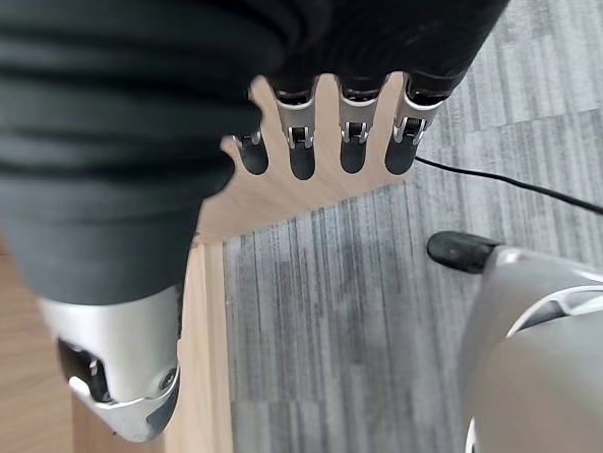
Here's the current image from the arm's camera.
Q: Please report the distance between the lens and the point at (574, 186).
A: Around 56.5 centimeters
Q: What is the true 3D distance from the point at (335, 395) to the point at (74, 348)?
A: Around 63.4 centimeters
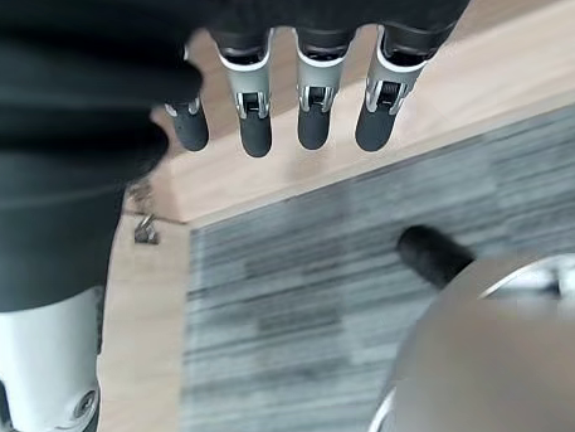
Q: Please report the distance between the lens and the point at (237, 384).
A: Around 66.3 centimeters
Q: What is the true 3D distance from the point at (248, 355) to the point at (439, 173)?
A: Around 41.6 centimeters
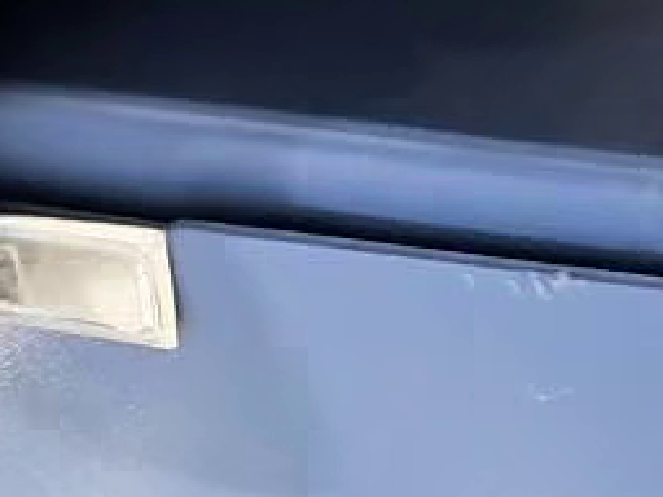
Q: Please report the distance between the lens and the point at (493, 6).
A: Around 8.3 centimeters
Q: What is the true 3D distance from the point at (493, 6) to the point at (464, 22)?
A: Around 0.3 centimeters
